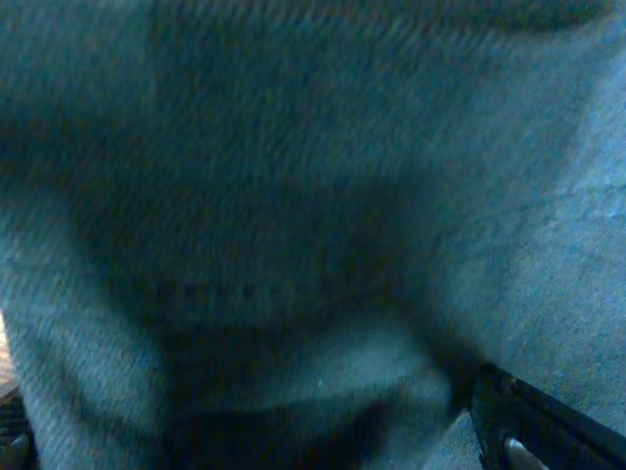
Query: Is the denim left or right of the gripper, and by how much? Use mm.
Result: 10 right
Query: In the wrist camera's image, what's the vertical gap between the denim and the gripper's pointing direction? Use mm.
Result: 43 up
